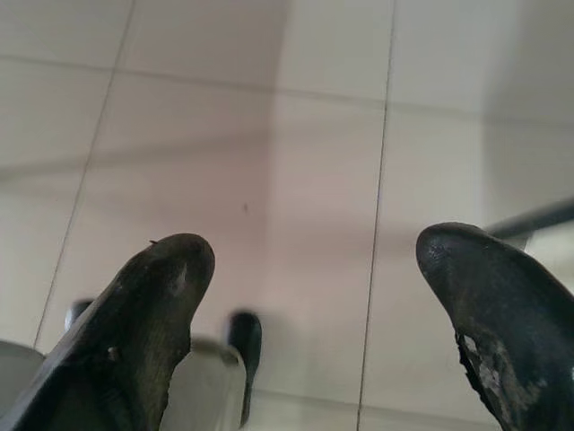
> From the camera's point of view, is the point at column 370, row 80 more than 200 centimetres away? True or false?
False.
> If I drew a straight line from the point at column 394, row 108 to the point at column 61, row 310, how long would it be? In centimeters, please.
71.1 centimetres.
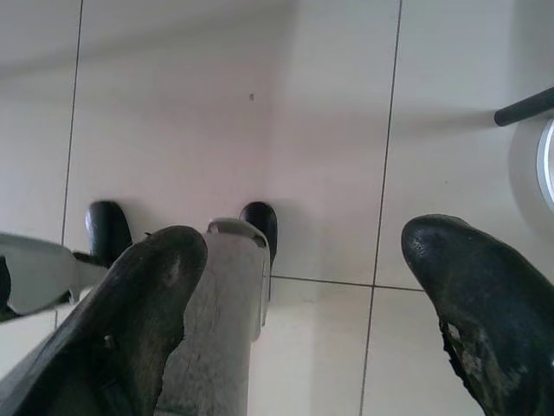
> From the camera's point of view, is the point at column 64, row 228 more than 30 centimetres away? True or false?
True.
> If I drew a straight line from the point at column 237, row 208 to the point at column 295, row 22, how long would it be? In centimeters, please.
33.0 centimetres.
